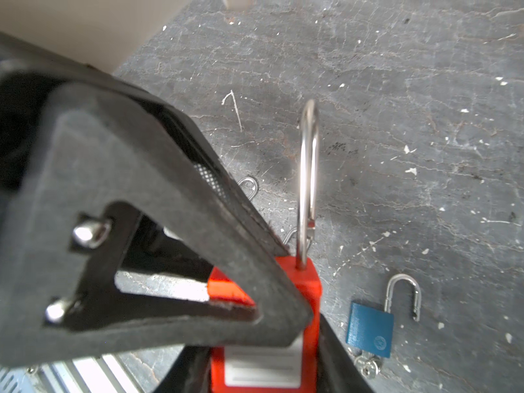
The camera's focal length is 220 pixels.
Question: To find the blue padlock at (369, 329) in the image after spotting the white label at (256, 366), should I look left or right? Answer in JSON.
Answer: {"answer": "right"}

Question: Suppose the picture is spun 180°: on which side of the white label at (256, 366) does the blue padlock at (369, 329) land, left or right? Answer in JSON.
Answer: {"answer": "left"}

Question: Advising a photographer using on-camera flash on two matching objects: which risks being overexposed, the white label at (256, 366) or the blue padlock at (369, 329)? Answer in JSON.
Answer: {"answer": "the white label"}

